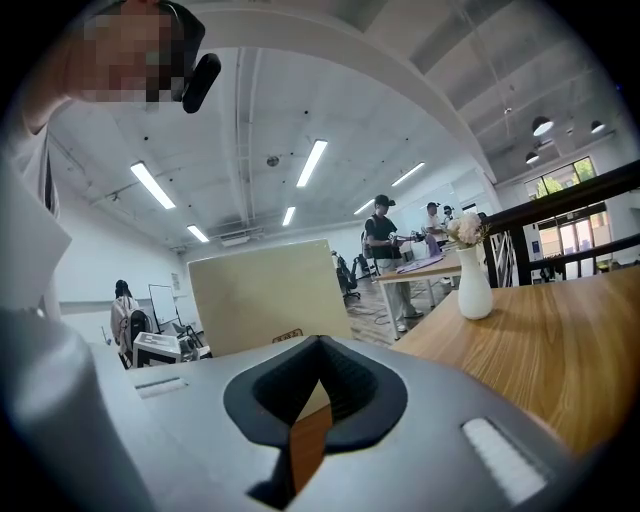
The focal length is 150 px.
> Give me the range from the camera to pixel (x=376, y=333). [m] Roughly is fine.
1.78 m
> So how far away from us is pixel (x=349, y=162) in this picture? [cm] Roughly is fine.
368 cm
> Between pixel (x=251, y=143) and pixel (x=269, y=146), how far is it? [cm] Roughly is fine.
36 cm
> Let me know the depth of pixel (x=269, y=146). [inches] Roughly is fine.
97 in
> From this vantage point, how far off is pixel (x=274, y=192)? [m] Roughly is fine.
4.03 m
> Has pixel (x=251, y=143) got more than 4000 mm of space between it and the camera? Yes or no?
No
